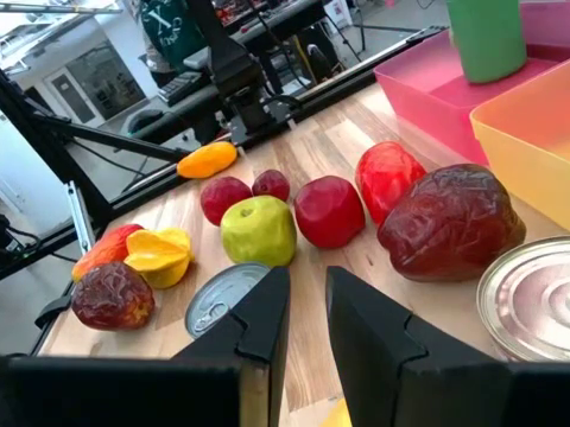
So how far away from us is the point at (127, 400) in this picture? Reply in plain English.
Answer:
The depth of the point at (127, 400) is 35 mm.
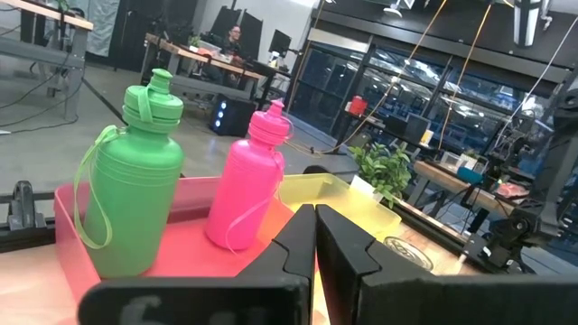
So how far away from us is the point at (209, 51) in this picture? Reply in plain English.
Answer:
The depth of the point at (209, 51) is 3354 mm.
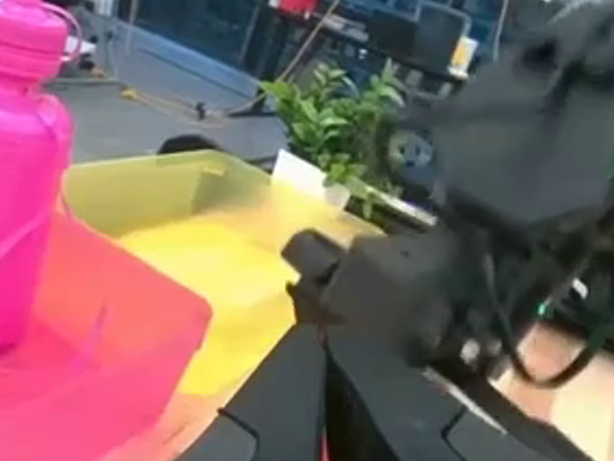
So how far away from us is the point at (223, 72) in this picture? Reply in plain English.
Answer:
The depth of the point at (223, 72) is 4932 mm.
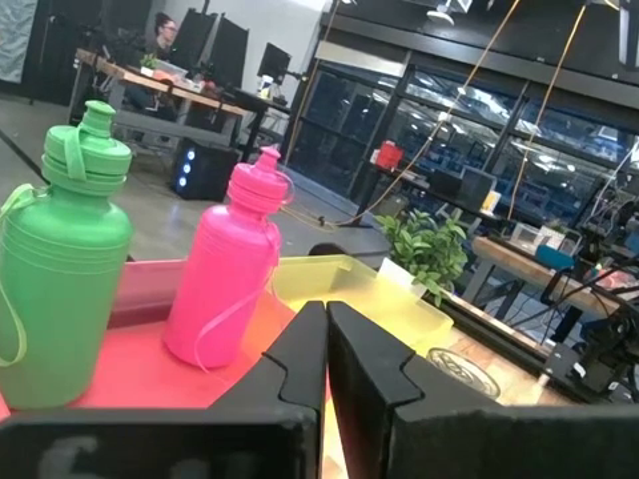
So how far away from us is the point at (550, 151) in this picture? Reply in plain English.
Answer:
The depth of the point at (550, 151) is 4292 mm.
